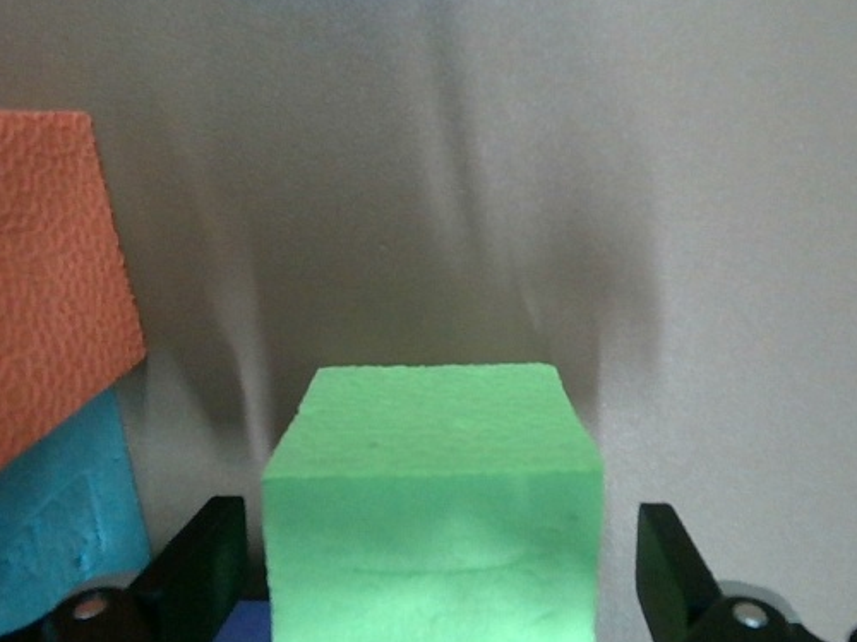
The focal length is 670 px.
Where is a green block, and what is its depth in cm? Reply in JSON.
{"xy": [432, 493], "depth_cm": 10.9}
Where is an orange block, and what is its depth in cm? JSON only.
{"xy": [36, 329], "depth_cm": 12.4}
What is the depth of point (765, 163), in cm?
16.2
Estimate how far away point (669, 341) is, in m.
0.17
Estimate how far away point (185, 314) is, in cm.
16.1
